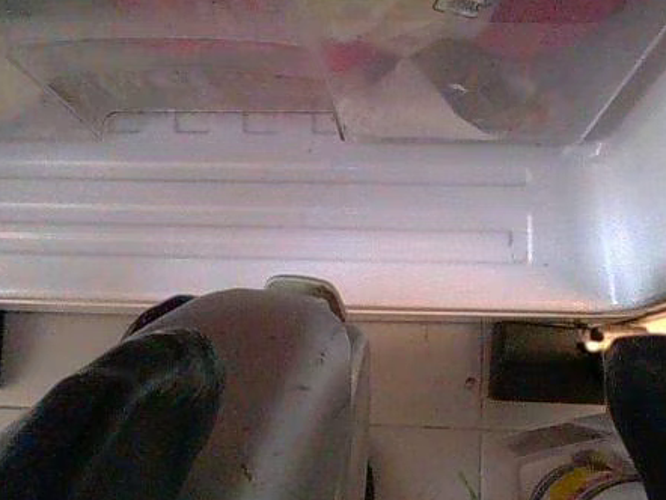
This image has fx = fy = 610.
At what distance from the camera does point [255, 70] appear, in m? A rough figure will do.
Approximately 0.41 m.
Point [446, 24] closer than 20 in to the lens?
Yes.
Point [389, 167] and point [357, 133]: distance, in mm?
Approximately 32 mm.
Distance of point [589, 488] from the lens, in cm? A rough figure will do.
Approximately 28 cm.
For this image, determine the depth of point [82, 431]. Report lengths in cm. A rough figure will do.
Approximately 7 cm.
